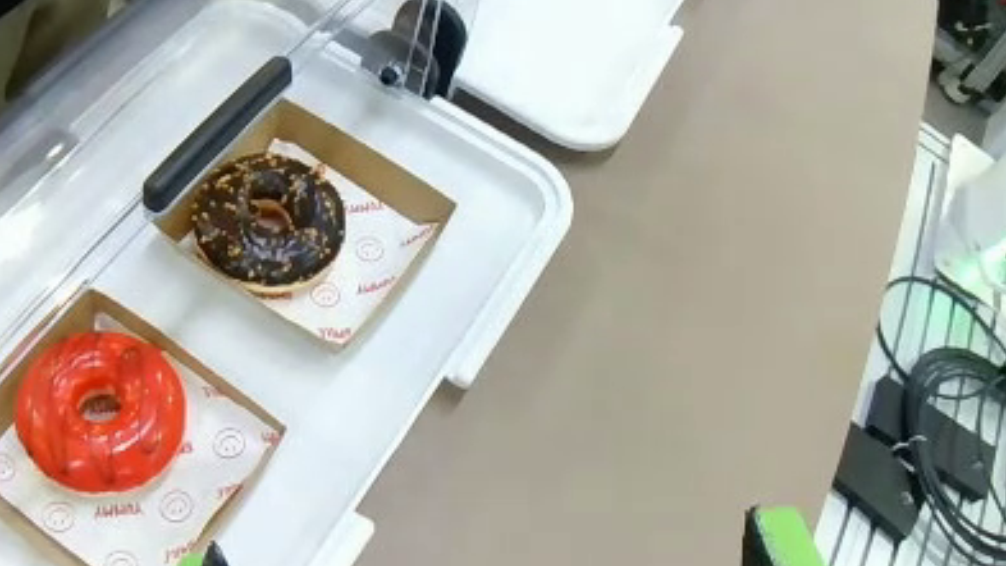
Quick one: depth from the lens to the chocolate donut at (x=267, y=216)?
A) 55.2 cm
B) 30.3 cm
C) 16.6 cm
A

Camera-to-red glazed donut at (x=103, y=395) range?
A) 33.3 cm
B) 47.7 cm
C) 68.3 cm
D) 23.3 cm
B

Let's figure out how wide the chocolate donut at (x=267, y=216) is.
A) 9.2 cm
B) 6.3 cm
A

